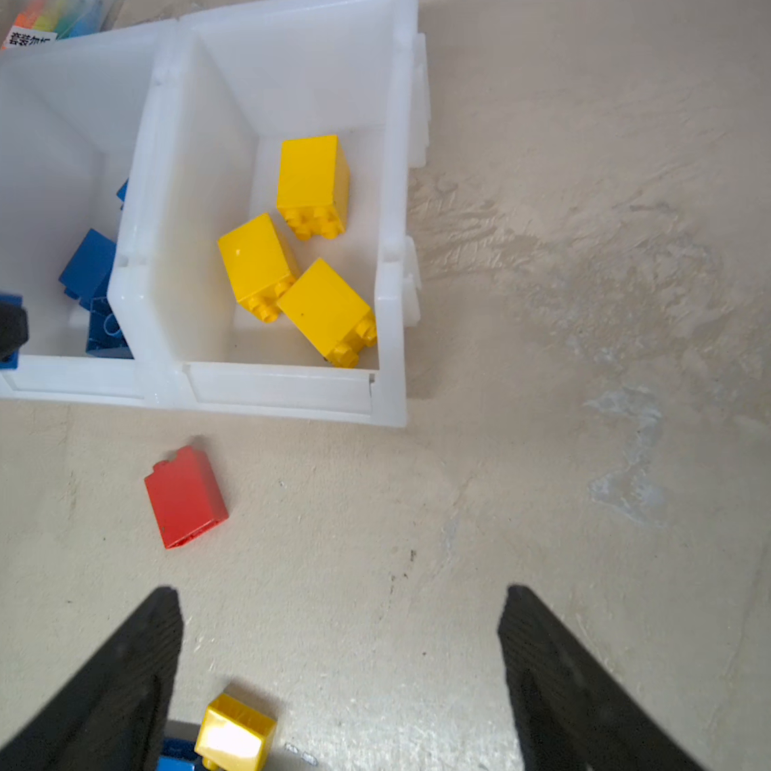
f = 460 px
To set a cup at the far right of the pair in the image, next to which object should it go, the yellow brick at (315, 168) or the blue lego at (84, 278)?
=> The yellow brick.
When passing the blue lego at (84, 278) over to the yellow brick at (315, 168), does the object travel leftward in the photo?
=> No.
